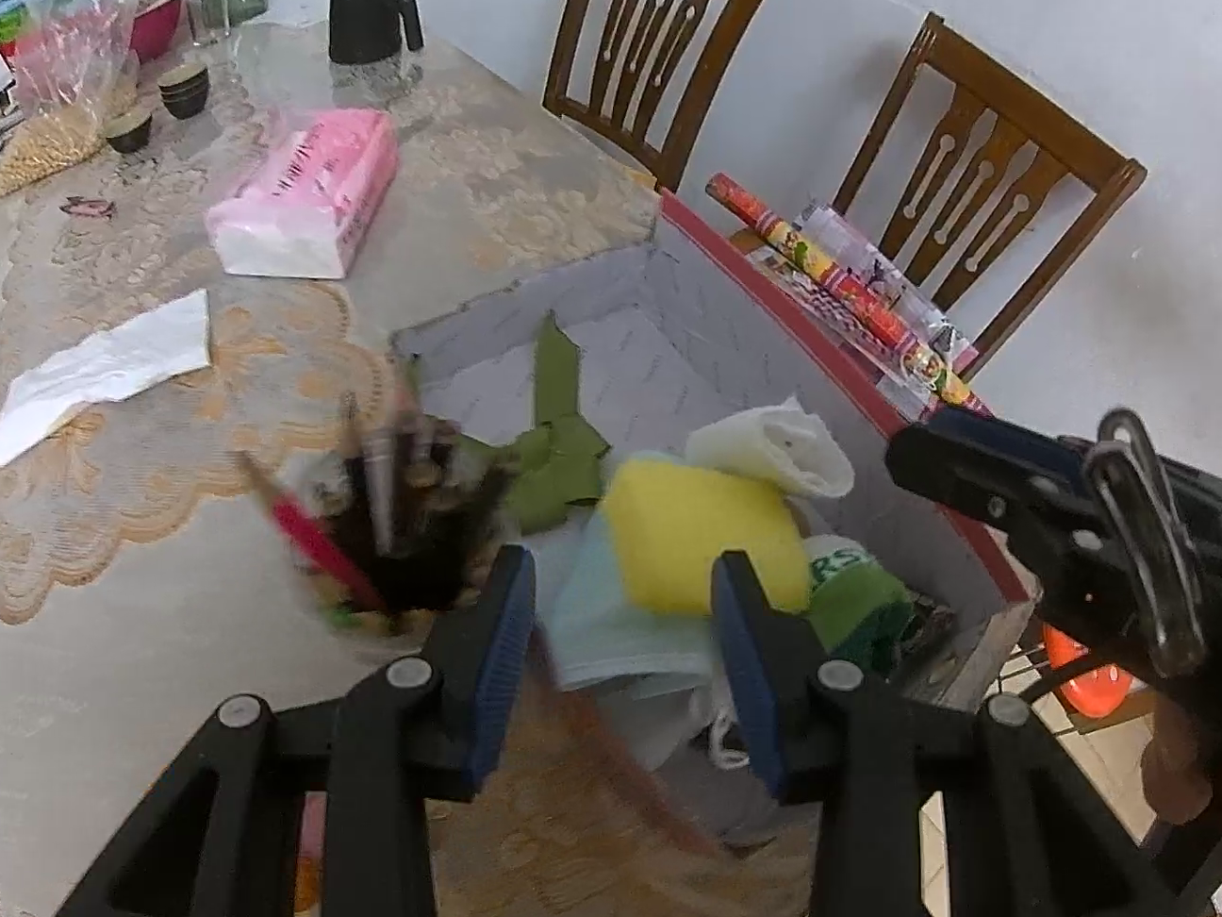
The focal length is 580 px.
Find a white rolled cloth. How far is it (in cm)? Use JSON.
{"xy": [784, 446], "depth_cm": 20.5}
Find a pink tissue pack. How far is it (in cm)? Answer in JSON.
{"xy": [304, 196], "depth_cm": 29.9}
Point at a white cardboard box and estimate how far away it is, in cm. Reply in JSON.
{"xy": [605, 300], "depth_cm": 34.8}
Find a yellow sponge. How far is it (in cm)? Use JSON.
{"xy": [700, 526], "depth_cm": 19.3}
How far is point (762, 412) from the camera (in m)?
0.203
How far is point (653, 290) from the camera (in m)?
0.351
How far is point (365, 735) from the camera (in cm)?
6.3
